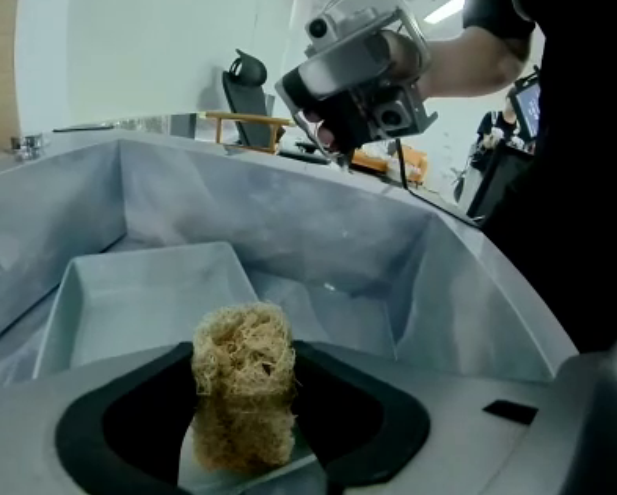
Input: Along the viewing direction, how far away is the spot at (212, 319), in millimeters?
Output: 92 millimeters
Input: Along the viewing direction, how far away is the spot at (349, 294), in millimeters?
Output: 281 millimeters
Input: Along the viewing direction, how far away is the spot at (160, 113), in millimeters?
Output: 701 millimeters
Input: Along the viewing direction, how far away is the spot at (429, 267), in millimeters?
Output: 217 millimeters
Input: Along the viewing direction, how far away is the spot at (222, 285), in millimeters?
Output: 229 millimeters
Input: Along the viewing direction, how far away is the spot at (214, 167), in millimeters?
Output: 207 millimeters
